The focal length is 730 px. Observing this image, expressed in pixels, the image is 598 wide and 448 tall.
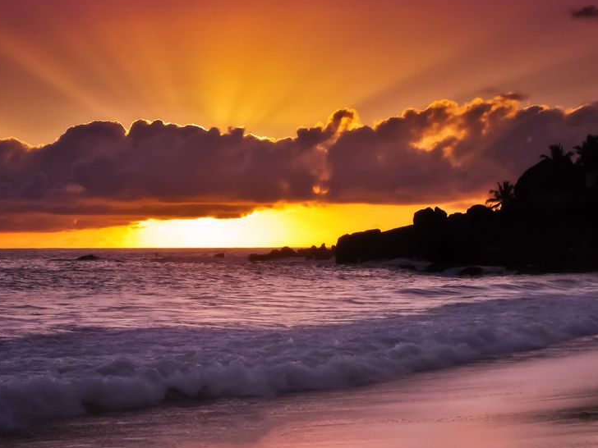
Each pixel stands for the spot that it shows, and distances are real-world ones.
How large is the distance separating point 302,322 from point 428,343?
15.2 feet

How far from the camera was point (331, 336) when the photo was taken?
13.7 meters

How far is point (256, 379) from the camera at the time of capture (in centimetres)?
974

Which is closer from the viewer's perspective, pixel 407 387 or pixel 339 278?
pixel 407 387

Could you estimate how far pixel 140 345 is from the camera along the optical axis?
41.4ft

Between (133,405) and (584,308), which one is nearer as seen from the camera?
(133,405)

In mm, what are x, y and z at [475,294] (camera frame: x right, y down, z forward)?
(6352, 2570, 25813)

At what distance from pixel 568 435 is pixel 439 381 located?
394 centimetres

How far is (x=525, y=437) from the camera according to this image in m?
6.23

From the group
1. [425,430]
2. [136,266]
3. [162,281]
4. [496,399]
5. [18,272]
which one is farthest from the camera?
[136,266]

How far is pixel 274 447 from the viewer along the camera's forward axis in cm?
647

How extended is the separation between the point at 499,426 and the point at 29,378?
5.50 metres

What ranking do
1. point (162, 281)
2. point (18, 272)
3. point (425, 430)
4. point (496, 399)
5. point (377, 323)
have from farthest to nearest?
point (18, 272) → point (162, 281) → point (377, 323) → point (496, 399) → point (425, 430)

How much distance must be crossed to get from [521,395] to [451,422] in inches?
69.2

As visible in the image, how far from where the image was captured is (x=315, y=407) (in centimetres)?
845

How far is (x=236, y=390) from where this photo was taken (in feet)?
31.2

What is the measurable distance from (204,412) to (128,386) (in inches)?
46.2

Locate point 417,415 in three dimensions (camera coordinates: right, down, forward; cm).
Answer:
(126, 203, 762)

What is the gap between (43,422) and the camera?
8.02 meters

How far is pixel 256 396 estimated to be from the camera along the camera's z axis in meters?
9.35

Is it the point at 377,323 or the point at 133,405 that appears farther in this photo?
the point at 377,323

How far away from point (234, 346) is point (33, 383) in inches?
173

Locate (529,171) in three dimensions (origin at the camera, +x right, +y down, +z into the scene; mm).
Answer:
(22380, -5140, 69131)
